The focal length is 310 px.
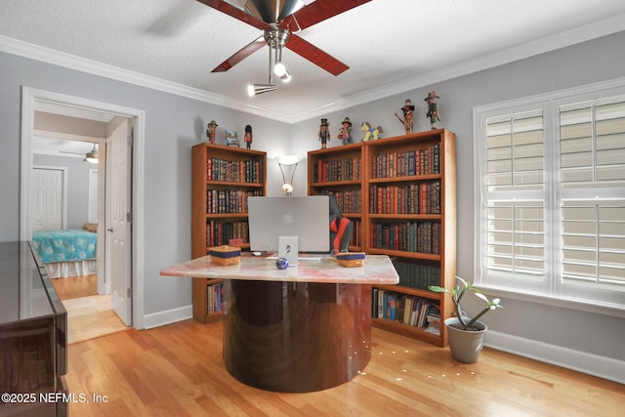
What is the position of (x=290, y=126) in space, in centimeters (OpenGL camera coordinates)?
(-33, 124, -476)

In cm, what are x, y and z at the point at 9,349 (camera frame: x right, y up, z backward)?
(-47, -22, -49)

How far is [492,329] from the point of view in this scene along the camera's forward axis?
112 inches

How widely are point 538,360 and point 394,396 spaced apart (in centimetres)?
141

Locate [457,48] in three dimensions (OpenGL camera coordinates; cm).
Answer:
(124, 137, -269)

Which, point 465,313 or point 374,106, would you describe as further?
point 374,106

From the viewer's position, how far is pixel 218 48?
268cm

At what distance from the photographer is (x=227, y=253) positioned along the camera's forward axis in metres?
2.15

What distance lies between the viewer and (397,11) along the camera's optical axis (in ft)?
7.13

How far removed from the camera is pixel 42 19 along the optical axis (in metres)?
2.26

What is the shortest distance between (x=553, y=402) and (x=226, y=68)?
3148 millimetres

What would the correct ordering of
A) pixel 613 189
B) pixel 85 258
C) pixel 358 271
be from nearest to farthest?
pixel 358 271 < pixel 613 189 < pixel 85 258

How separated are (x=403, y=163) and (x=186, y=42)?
2.25m

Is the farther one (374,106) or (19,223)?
(374,106)

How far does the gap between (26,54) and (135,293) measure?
2329 millimetres

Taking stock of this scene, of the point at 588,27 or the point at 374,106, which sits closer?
the point at 588,27

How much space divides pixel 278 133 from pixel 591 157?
351cm

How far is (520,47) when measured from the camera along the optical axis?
2635mm

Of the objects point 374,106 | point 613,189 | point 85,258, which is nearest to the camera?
point 613,189

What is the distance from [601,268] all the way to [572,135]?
1.03 m

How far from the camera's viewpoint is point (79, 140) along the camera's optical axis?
4203mm

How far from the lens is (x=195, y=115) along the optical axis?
371 cm

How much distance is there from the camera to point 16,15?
2.21 meters
